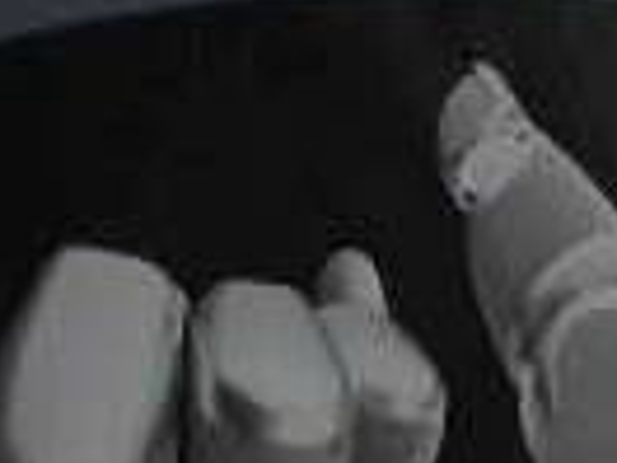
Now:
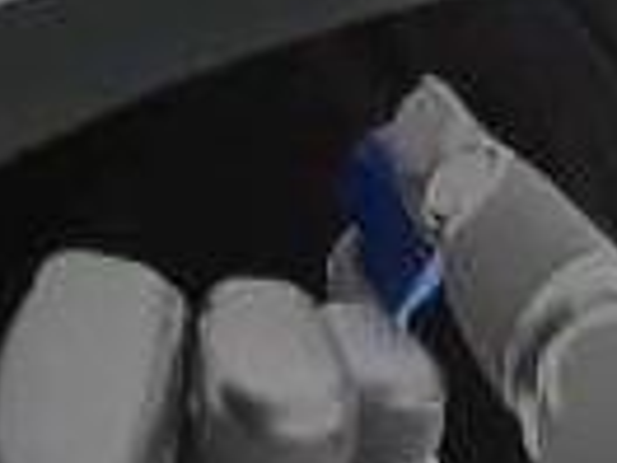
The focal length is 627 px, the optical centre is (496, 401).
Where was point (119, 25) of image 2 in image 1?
out of view
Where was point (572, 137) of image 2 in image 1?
out of view
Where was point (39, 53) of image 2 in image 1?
out of view
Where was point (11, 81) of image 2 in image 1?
out of view
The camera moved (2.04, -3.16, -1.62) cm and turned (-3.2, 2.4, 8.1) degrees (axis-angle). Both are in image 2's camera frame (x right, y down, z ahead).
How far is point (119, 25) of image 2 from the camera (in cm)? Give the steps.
Match in image 1: out of view, so can't triangulate
Estimated depth ≈ 20.9 cm
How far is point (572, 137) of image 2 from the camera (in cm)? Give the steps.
Match in image 1: out of view, so can't triangulate
Estimated depth ≈ 108.2 cm
